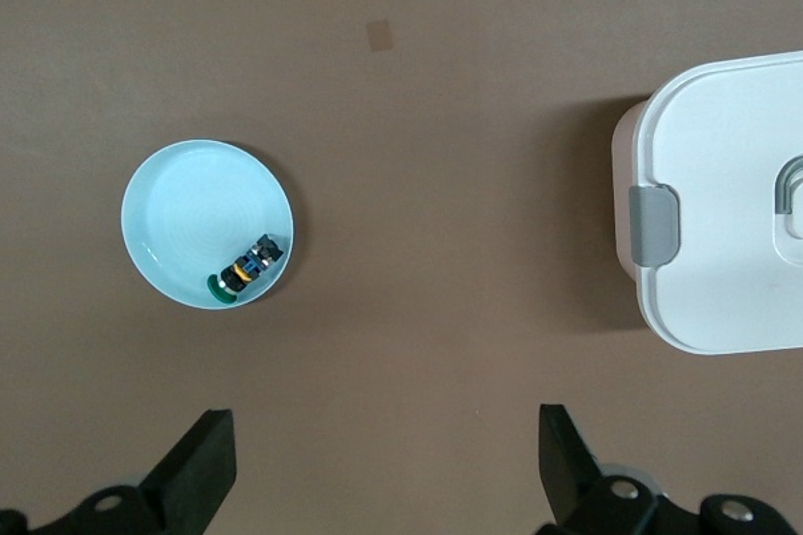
Calculate the gripper-frame translation, excluding approach, that aligns the gripper with the white box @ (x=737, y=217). I need it in cm. Roughly is fine. Count right and down as positive.
Answer: 26, -4
Would the white box remain out ahead of the end effector after it moves 44 centimeters forward? Write 1 for yes and 0 for no.
Answer: 0
